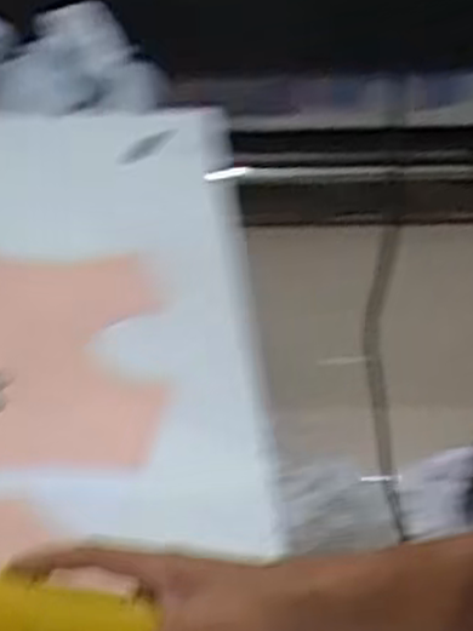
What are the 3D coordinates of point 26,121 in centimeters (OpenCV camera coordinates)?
(-37.1, -33.8, 169.3)

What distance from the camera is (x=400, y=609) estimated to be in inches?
18.66

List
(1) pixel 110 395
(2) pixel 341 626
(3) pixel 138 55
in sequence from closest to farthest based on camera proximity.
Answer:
(2) pixel 341 626 → (1) pixel 110 395 → (3) pixel 138 55

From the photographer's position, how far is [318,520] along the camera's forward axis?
2.015m

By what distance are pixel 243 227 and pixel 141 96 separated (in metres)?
0.682

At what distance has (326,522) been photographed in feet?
6.567

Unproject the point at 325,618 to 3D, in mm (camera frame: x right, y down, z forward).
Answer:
(46, 153, 471)

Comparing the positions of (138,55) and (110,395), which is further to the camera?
(138,55)

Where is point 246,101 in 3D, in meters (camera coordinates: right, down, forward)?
(0.023, -0.621, 2.915)

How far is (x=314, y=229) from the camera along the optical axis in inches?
113.63

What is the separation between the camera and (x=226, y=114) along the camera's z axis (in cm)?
288.9

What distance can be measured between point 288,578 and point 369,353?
2.383 meters

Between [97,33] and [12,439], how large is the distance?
0.998 meters

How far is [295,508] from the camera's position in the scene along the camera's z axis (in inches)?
79.91

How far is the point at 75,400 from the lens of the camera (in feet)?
3.374

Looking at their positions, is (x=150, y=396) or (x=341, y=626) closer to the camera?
(x=341, y=626)

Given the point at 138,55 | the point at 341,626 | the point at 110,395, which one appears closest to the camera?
the point at 341,626

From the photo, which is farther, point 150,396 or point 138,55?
point 138,55

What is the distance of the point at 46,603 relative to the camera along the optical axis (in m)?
0.496

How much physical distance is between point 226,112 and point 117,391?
1.990 metres

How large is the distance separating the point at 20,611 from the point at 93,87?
56.08 inches

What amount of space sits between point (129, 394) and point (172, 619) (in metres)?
0.598

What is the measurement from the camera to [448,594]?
0.475 m
